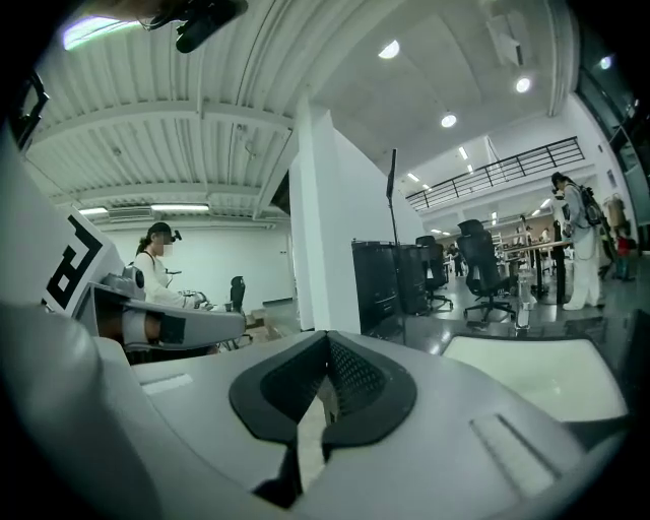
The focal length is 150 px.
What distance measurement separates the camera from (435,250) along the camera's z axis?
78.65 inches

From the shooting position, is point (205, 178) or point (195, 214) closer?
point (205, 178)

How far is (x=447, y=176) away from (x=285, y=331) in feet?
24.043

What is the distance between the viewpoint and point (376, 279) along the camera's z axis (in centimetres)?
128.6

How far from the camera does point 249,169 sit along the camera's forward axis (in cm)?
214.0

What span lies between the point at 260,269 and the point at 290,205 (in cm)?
266.3

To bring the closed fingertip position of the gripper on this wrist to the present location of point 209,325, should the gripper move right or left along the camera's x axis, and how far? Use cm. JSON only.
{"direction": "left", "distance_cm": 8.9}

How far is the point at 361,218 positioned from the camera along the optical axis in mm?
2303

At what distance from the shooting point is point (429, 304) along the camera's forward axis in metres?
2.016

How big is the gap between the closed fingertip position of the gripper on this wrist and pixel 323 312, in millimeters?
815

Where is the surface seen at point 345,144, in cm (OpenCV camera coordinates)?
(33.4, -209.5, 248.2)

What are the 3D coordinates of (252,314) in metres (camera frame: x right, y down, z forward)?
(-1.831, 1.395, 3.379)

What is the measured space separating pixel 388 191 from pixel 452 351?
1.203 m

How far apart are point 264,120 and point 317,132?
77.0 cm

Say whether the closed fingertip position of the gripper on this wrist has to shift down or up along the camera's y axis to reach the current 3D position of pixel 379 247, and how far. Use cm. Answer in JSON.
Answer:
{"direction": "up", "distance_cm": 14.0}

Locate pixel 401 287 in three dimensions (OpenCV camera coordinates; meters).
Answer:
(0.771, 0.325, 1.499)

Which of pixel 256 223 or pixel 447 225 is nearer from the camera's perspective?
pixel 256 223

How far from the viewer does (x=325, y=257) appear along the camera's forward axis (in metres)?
0.873

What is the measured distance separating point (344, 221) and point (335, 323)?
63.8 cm

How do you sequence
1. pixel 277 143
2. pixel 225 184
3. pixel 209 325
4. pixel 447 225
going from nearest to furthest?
pixel 209 325 → pixel 277 143 → pixel 225 184 → pixel 447 225

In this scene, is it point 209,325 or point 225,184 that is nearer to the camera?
point 209,325

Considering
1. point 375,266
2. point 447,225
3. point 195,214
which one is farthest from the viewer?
point 447,225

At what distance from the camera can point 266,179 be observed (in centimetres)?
219.3

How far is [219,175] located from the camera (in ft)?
6.889

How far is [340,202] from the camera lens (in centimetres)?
99.6

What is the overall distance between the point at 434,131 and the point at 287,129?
533.8 centimetres

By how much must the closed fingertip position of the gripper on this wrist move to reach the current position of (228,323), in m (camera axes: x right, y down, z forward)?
(-0.080, 0.005, 0.007)
